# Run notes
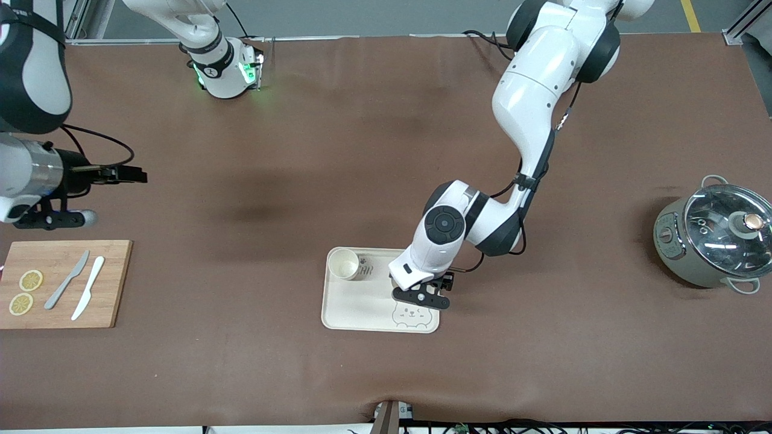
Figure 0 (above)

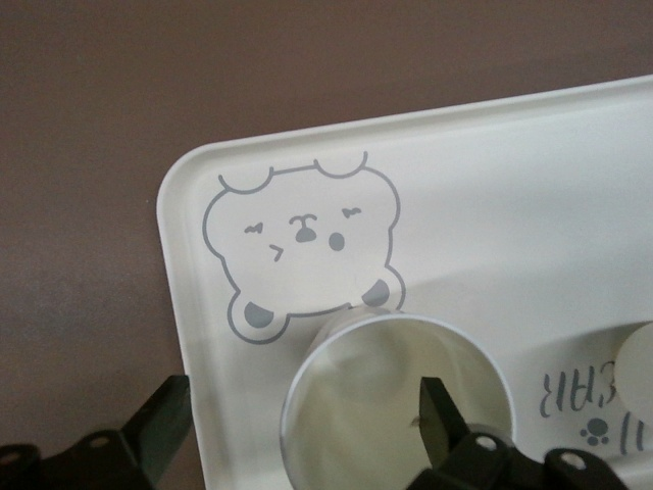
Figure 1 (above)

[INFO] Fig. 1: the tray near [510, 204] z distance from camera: 0.213 m
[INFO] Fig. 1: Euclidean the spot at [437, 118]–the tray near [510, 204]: 0.061 m
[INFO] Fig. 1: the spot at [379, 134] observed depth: 0.209 m
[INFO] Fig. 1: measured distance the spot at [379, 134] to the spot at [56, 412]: 0.223 m
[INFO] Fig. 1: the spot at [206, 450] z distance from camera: 0.201 m
